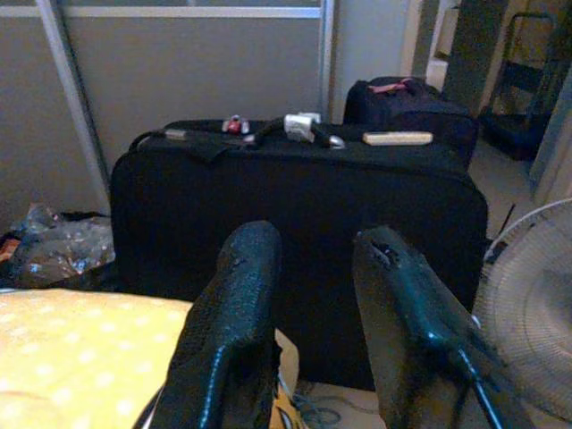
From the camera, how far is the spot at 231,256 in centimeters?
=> Roughly 7.9 cm.
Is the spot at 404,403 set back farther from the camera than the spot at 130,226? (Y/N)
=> N.
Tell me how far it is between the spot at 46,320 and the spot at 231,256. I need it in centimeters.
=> Roughly 28.3 cm.
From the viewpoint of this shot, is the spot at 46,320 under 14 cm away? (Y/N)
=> N.
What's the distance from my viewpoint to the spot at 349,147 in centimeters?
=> Roughly 67.0 cm.
